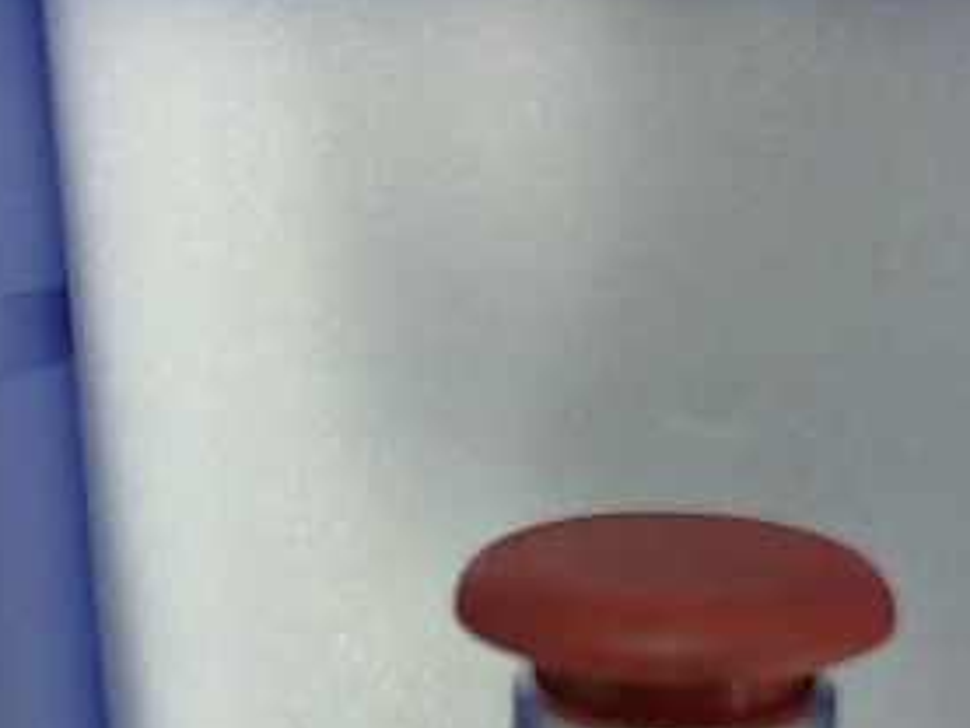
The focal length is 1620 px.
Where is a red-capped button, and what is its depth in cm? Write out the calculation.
Position in the image: (688, 621)
Opposite edges: (463, 621), (891, 621)
Size in pixels = 891 − 463 = 428 px
Actual size ≈ 3.5 cm
Distance from the camera = focal length × actual size / size in pixels = 1620 × 3.5 / 428 = 13.2 cm
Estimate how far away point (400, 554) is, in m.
0.27
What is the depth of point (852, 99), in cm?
25.2
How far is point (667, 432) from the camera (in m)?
0.26
